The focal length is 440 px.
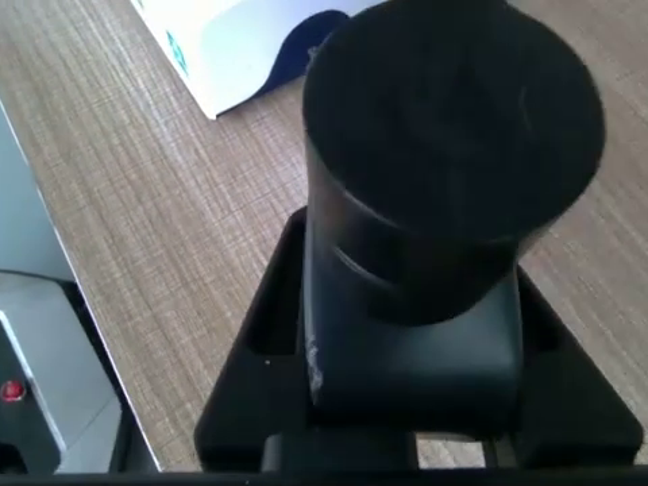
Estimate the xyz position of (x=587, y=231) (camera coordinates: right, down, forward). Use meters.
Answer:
(0.121, -0.005, 0.196)

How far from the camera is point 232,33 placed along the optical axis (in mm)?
172

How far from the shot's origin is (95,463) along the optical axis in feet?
2.081

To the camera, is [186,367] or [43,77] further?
[43,77]

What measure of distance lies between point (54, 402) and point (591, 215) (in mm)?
741

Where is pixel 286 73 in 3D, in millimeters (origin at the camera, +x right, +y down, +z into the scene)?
(-17, -76, 198)

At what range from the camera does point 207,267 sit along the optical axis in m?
0.174

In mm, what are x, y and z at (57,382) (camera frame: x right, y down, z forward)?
(-397, 209, 672)

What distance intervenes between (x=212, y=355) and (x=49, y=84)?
0.503ft

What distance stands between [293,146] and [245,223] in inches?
1.63

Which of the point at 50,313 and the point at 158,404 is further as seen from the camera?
the point at 50,313

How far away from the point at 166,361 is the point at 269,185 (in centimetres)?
7.9

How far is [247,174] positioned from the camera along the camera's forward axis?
0.189 m

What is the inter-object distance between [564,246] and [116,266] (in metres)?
0.191

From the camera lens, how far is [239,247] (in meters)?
0.177

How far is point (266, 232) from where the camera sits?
180 mm

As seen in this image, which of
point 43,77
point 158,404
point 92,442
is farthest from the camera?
point 92,442

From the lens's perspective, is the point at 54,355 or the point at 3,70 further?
the point at 54,355

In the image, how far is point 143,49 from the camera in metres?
0.214

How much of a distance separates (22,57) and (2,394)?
25.49 inches

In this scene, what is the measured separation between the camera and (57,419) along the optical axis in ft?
2.149

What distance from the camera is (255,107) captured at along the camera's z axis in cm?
20.1

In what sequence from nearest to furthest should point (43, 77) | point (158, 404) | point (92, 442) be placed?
point (158, 404)
point (43, 77)
point (92, 442)
